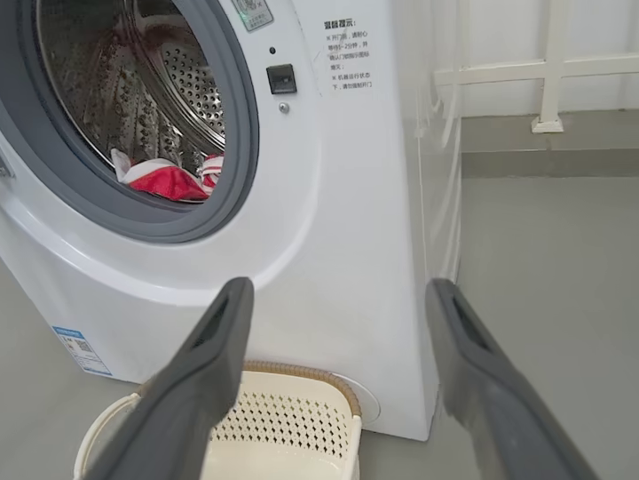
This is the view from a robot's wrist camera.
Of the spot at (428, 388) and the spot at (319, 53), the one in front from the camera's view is the spot at (319, 53).
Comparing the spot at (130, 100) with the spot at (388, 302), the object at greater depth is the spot at (130, 100).
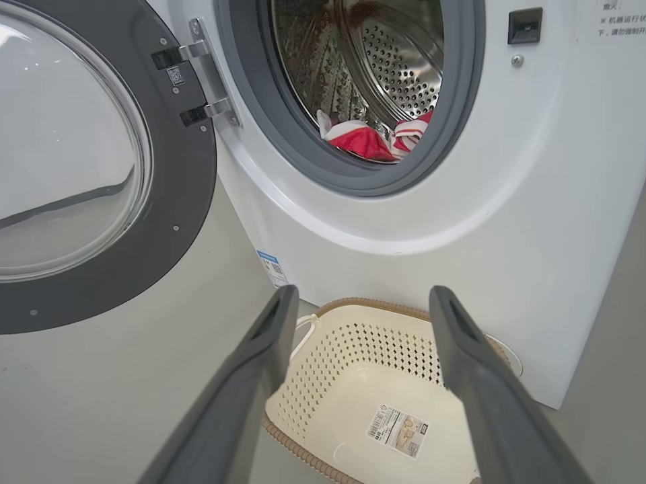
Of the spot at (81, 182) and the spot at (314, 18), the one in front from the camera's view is the spot at (81, 182).
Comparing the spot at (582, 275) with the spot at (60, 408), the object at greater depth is the spot at (60, 408).
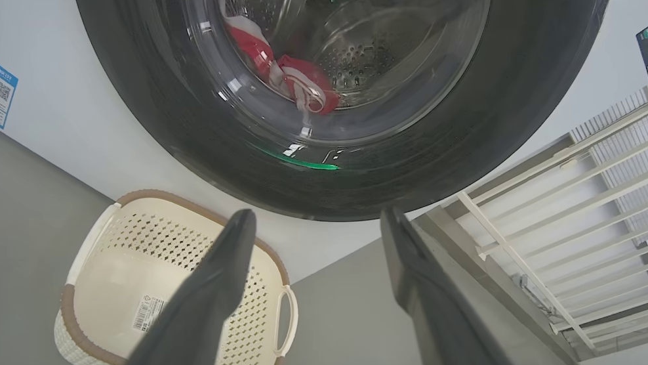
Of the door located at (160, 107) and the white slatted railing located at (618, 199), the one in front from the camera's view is the door.
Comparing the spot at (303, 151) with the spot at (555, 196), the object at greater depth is the spot at (555, 196).
